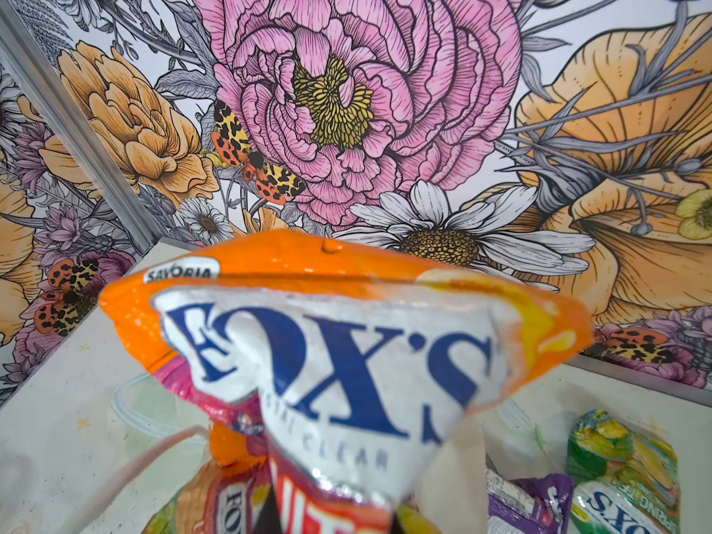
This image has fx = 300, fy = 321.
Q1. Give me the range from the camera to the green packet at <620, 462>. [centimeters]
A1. The green packet at <620, 462> sits about 34.9 cm away.

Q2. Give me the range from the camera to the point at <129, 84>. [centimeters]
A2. The point at <129, 84> sits about 41.4 cm away.

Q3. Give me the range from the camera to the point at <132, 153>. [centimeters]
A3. The point at <132, 153> sits about 51.4 cm away.

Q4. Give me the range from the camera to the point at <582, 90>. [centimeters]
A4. The point at <582, 90> sits about 27.7 cm away.

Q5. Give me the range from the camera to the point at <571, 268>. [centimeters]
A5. The point at <571, 268> sits about 39.7 cm away.

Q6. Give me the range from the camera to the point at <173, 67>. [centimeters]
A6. The point at <173, 67> sits about 37.5 cm away.

